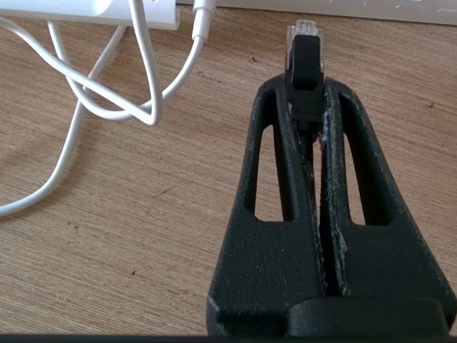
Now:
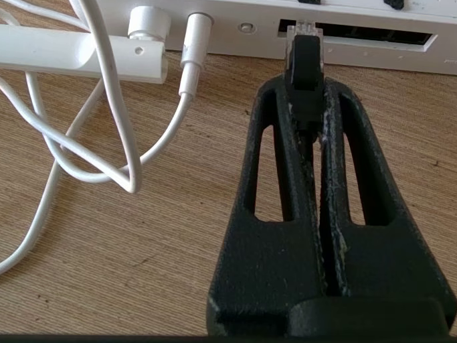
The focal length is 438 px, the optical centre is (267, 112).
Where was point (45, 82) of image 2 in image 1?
[65, 33]
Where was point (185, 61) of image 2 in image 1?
[197, 8]
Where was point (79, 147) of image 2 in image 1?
[101, 87]
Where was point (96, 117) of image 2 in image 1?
[114, 66]
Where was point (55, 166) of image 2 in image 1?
[78, 108]
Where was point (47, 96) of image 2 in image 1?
[67, 46]
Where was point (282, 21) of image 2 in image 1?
out of view
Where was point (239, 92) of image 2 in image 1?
[246, 41]
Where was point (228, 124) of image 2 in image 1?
[237, 70]
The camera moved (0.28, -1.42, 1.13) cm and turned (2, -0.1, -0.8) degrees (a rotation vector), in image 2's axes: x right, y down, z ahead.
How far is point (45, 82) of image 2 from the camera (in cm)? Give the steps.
Same point in image 1: (65, 33)
Lens distortion: small
With the camera's turn undone = (65, 33) rotated by (-2, 0.1, 0.8) degrees = (68, 46)
Disparity in y = 46 - 82 = -36 px
Pixels from centre = 46 - 112 = -66 px
Depth = (focal length * move down - pixels from centre * move ahead) / disparity = (438 * (-1.42) - (-66) * 1.13) / (-36) = (-621.96 - (-74.58)) / (-36) = -547.38 / (-36) = 15.2 cm
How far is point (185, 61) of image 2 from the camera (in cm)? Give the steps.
Same point in image 1: (197, 8)
Lens distortion: small
With the camera's turn undone = (197, 8) rotated by (-2, 0.1, 0.8) degrees = (200, 23)
Disparity in y = 23 - 61 = -38 px
Pixels from centre = 23 - 112 = -89 px
Depth = (focal length * move down - pixels from centre * move ahead) / disparity = (438 * (-1.42) - (-89) * 1.13) / (-38) = (-621.96 - (-100.57)) / (-38) = -521.39 / (-38) = 13.7 cm
